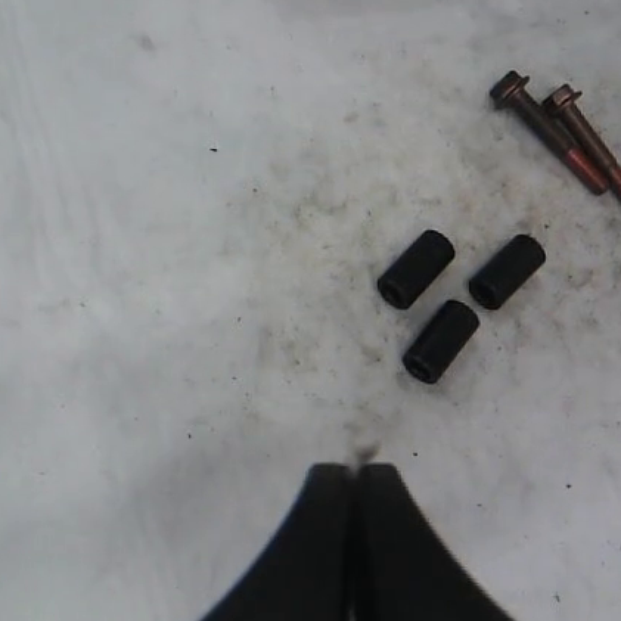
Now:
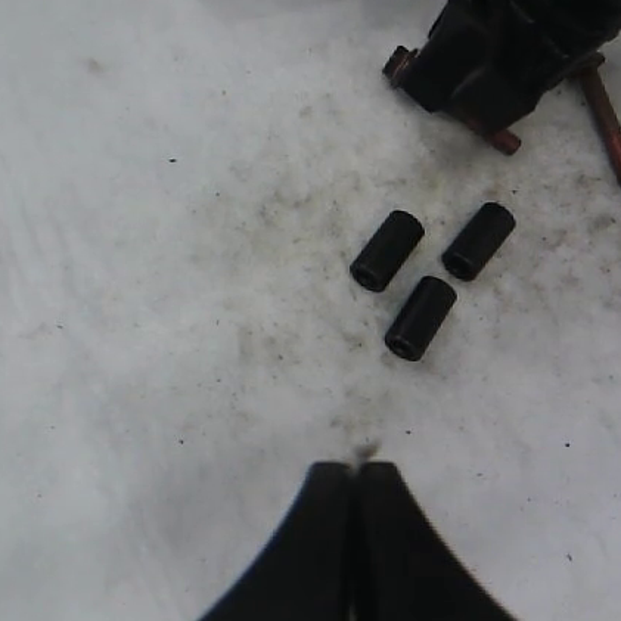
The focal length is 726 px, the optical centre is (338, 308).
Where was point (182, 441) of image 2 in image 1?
[190, 435]
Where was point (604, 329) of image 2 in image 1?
[617, 375]
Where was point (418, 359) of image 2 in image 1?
[433, 382]
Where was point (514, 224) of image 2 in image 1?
[543, 259]
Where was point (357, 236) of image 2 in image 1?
[388, 251]
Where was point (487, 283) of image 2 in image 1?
[509, 314]
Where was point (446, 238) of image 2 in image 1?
[474, 264]
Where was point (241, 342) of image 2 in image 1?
[260, 343]
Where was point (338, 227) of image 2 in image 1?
[369, 239]
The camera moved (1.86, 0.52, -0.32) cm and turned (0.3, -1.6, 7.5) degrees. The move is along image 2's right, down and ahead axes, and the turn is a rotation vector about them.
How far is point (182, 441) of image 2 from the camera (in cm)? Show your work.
Match in image 1: (190, 435)
Lens distortion: small
With the camera's turn undone = (190, 435) rotated by (-0.3, 1.6, -7.5) degrees = (229, 455)
Parallax in x = 229 − 182 = 47 px
Pixels from centre = 229 − 338 = -109 px
Depth = (focal length × move right − pixels from centre × move ahead) / parallax = (726 × 1.86 − (-109) × (-0.32)) / 47 = (1350.36 − 34.88) / 47 = 1315.48 / 47 = 28.0 cm
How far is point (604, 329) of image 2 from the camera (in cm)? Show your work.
Match in image 1: (617, 375)
Lens distortion: small
With the camera's turn undone = (617, 375) rotated by (-0.3, 1.6, -7.5) degrees = (647, 341)
Parallax in x = 647 − 604 = 43 px
Pixels from centre = 647 − 338 = 309 px
Depth = (focal length × move right − pixels from centre × move ahead) / parallax = (726 × 1.86 − 309 × (-0.32)) / 43 = (1350.36 − (-98.88)) / 43 = 1449.24 / 43 = 33.7 cm
